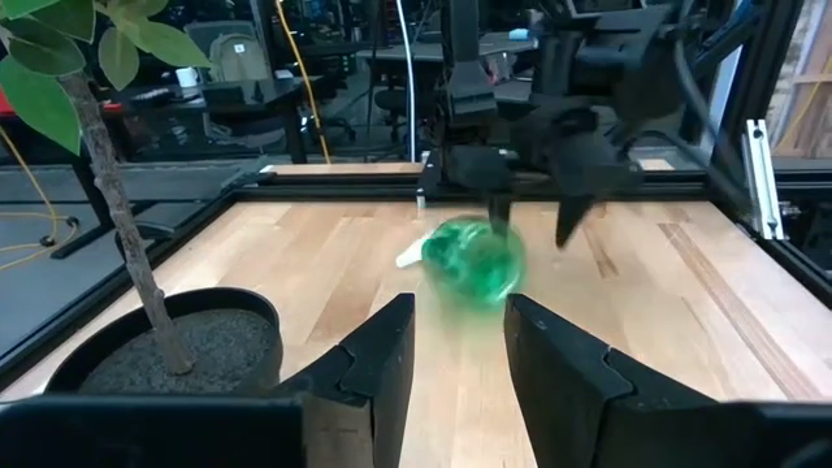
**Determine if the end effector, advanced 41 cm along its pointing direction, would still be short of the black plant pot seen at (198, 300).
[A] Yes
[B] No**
B

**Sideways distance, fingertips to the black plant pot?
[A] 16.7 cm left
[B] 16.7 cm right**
A

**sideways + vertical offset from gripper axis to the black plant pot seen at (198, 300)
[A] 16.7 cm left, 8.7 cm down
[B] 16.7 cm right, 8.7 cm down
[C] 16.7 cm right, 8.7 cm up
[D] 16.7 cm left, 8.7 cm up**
A

